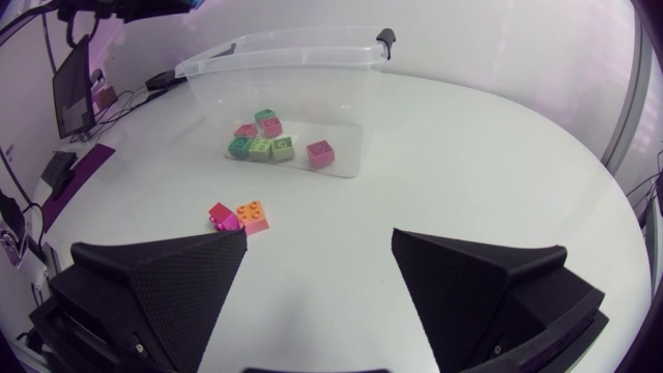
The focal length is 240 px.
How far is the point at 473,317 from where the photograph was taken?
45 millimetres

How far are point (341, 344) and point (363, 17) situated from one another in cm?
73.6

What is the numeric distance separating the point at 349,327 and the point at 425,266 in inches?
5.81

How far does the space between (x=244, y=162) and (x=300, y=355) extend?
0.30 metres

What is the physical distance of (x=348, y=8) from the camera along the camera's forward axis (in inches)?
22.30

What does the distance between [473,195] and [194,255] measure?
0.33m

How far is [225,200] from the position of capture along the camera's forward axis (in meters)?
0.31

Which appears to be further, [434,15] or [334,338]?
[434,15]

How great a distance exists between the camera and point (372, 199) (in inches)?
11.42

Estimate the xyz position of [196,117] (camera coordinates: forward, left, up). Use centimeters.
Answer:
(54.1, 32.8, 14.9)

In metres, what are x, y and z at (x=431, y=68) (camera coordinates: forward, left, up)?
(0.594, -0.323, 0.313)

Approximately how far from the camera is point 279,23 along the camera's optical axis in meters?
0.67

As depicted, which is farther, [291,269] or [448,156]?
[448,156]

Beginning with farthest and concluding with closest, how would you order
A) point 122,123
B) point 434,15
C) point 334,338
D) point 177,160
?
point 122,123 → point 434,15 → point 177,160 → point 334,338

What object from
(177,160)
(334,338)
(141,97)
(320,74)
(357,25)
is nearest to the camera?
(334,338)

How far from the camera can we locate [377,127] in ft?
1.35

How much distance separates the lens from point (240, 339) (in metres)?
0.17

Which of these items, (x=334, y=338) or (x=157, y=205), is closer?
(x=334, y=338)

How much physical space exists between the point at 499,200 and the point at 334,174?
0.24 meters

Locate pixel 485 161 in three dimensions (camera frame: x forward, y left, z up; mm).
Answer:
(323, -270, 22)

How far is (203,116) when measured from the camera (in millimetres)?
536

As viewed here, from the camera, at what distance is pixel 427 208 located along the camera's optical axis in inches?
10.61
